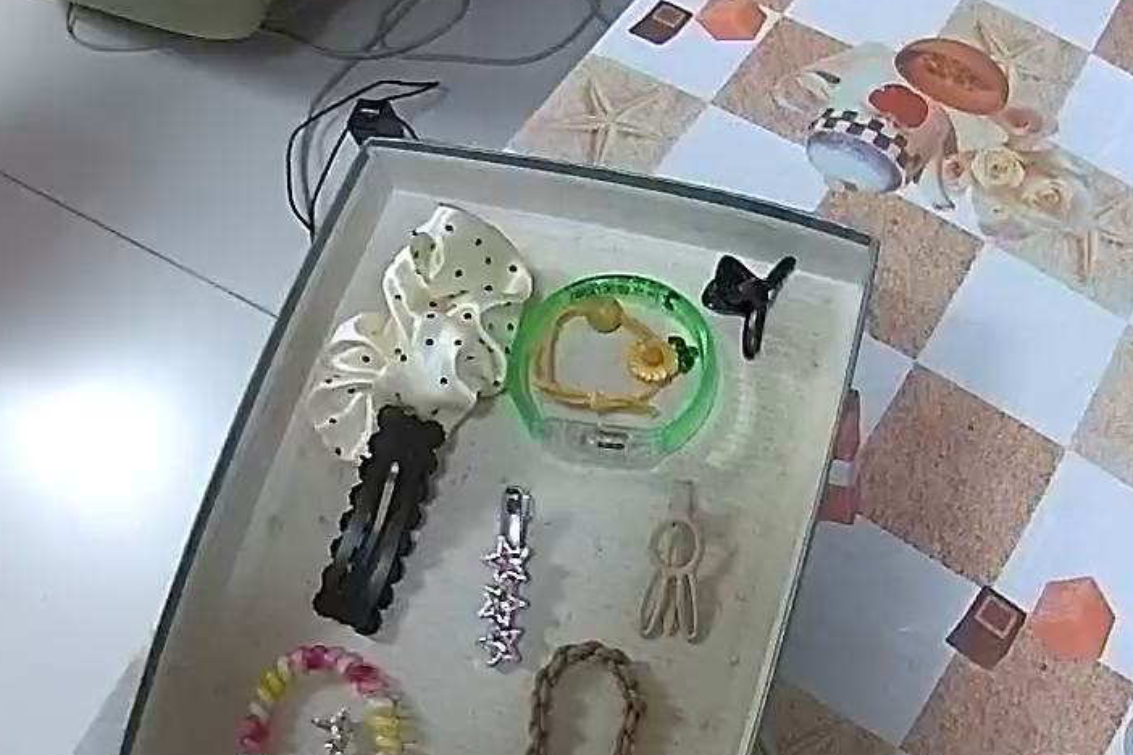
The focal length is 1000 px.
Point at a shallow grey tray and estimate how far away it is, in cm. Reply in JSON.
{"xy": [184, 615], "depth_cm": 33.1}
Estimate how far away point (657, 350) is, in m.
0.361
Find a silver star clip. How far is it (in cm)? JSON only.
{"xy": [510, 583], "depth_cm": 34.2}
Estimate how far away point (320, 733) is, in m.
0.335
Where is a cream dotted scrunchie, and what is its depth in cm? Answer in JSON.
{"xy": [426, 333], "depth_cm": 33.2}
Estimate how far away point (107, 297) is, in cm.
107.2
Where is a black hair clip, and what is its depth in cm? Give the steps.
Location: (378, 518)
Endpoints: (343, 624), (418, 416)
Apparent span = √((418 − 343)² + (624 − 416)²) = 221 px
True span ≈ 7.9 cm
Depth = focal length × true span ÷ apparent span = 1000 × 7.9 ÷ 221 = 35.7 cm
